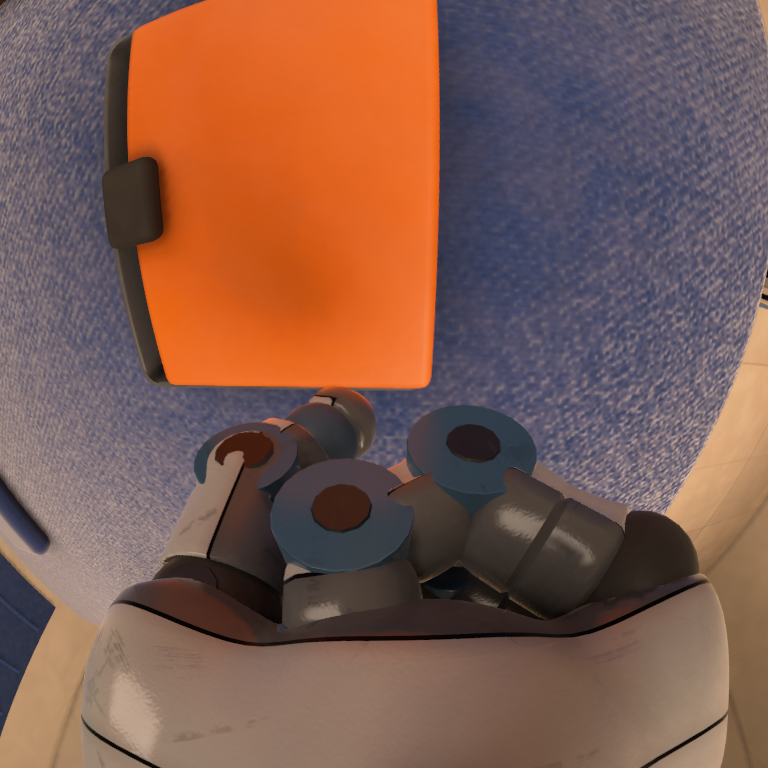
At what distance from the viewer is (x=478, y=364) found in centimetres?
20.6

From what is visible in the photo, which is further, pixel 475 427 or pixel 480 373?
pixel 480 373

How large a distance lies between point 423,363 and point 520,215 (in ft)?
0.325

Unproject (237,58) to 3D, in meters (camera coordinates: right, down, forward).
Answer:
(-0.054, -0.120, 0.083)

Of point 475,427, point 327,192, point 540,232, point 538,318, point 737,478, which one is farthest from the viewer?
point 737,478

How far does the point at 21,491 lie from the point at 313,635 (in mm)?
671

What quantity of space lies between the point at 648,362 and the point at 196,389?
0.316 metres

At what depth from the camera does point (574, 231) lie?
0.534ft

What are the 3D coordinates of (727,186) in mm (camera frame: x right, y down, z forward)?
(233, -134, 130)

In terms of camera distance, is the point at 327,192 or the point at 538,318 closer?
the point at 327,192

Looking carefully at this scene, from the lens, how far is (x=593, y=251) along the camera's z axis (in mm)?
167

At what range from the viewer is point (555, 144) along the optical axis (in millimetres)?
140

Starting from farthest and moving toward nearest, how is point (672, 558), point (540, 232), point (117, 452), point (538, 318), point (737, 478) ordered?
point (737, 478) > point (117, 452) > point (538, 318) > point (540, 232) > point (672, 558)

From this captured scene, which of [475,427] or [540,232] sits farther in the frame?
[540,232]

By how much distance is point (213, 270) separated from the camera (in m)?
0.126

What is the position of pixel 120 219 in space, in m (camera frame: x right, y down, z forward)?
(-0.104, -0.065, 0.102)

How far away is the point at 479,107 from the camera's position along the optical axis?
5.29 inches

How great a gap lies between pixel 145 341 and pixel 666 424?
376 mm

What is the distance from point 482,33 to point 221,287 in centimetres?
18.2

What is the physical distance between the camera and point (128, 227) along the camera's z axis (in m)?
0.104

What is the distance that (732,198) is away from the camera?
13.3 cm

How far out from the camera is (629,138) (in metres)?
0.131

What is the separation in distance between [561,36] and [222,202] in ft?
0.641
